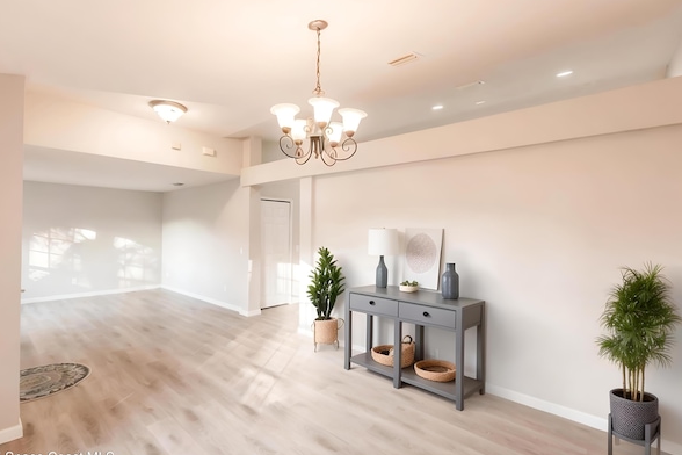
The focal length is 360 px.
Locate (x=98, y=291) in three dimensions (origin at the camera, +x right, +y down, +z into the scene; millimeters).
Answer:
(-5296, 1404, 7669)

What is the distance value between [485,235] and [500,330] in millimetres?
876

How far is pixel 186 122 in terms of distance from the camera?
5.07 meters

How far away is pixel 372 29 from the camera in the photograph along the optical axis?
2.52 meters

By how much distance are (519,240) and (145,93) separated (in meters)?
3.72

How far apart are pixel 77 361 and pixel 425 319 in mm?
3874

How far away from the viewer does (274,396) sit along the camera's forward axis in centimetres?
322

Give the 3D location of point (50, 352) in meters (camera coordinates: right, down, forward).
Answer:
(-3.53, 1.51, 4.25)

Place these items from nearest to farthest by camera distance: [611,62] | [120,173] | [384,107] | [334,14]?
[334,14]
[611,62]
[384,107]
[120,173]

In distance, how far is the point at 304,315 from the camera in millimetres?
5138

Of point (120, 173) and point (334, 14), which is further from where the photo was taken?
point (120, 173)

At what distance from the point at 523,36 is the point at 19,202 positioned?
3.90 meters

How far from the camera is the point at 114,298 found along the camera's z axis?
7.38 metres

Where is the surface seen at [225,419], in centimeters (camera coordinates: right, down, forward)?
(-92, 152, 281)

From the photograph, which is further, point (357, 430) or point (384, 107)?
point (384, 107)

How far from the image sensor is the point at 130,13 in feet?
7.08

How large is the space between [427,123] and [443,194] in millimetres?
1819

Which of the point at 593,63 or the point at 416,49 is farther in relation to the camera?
the point at 593,63

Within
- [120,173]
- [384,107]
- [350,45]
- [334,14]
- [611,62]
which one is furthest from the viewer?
[120,173]

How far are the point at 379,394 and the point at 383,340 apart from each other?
95 centimetres

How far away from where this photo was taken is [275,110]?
249 centimetres

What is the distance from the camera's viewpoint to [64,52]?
8.20 feet

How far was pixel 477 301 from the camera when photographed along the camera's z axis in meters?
3.32
